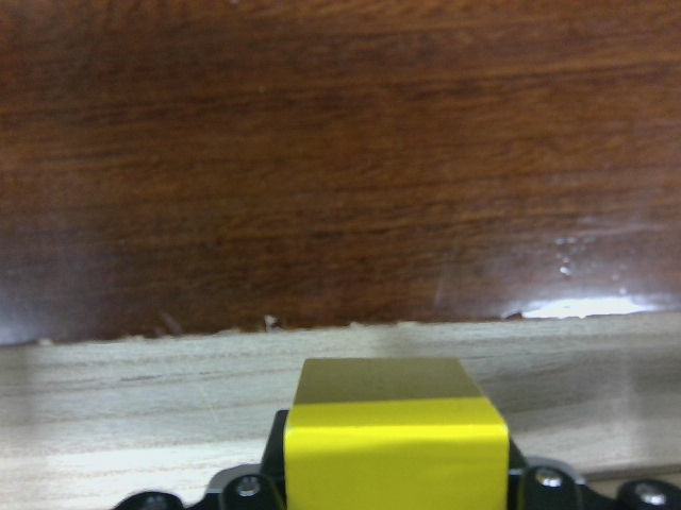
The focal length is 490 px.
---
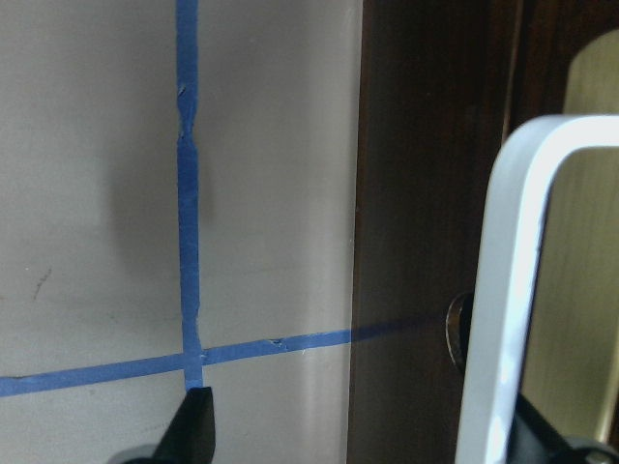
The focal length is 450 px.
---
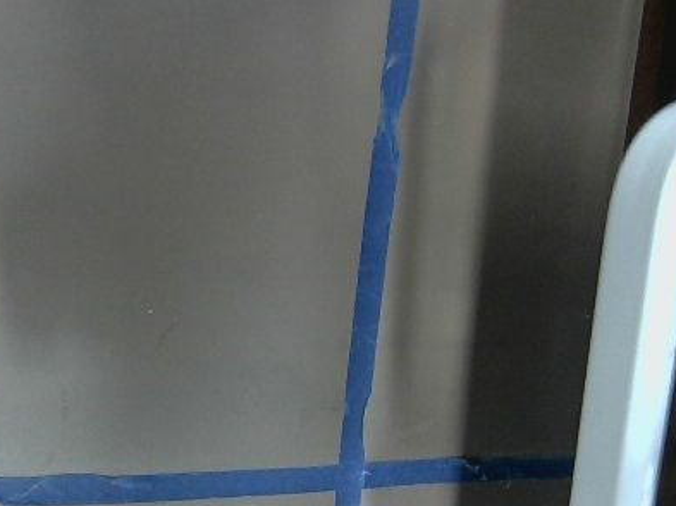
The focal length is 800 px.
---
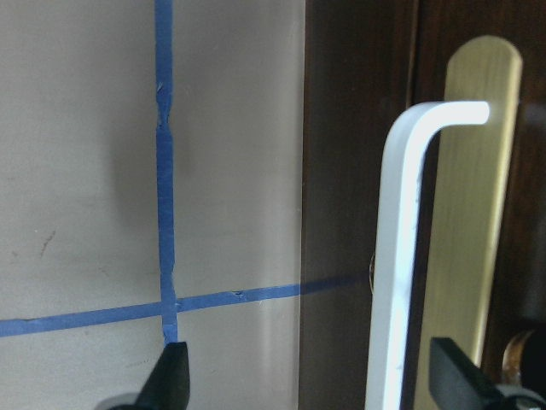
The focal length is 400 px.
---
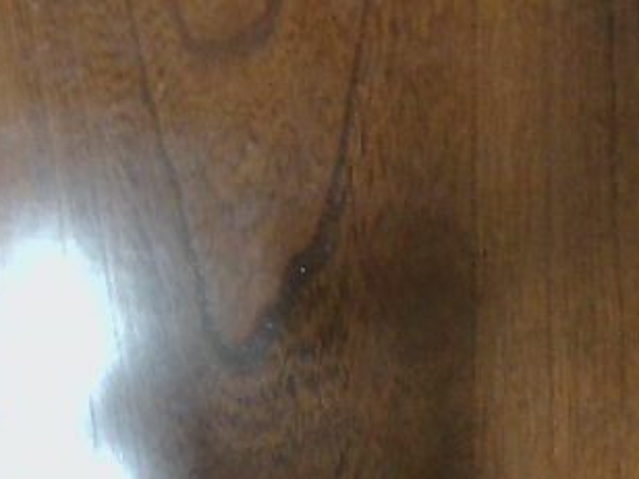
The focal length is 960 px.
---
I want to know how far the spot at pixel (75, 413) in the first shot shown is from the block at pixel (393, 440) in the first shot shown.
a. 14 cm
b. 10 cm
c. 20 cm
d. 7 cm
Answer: a.
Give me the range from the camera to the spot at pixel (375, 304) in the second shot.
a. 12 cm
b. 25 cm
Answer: b.
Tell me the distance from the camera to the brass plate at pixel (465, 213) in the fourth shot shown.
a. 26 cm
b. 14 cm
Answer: b.
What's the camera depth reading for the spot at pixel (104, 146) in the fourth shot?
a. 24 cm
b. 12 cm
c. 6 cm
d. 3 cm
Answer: a.
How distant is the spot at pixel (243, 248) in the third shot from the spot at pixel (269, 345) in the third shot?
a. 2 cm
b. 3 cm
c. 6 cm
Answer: b.
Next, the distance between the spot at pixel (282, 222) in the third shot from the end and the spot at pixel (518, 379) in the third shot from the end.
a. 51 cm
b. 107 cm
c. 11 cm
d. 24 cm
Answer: c.
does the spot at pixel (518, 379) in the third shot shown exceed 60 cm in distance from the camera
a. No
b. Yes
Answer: a.
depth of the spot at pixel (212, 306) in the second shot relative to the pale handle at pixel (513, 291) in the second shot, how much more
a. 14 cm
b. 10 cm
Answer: a.
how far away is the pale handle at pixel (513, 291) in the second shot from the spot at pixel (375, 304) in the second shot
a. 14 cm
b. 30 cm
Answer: a.
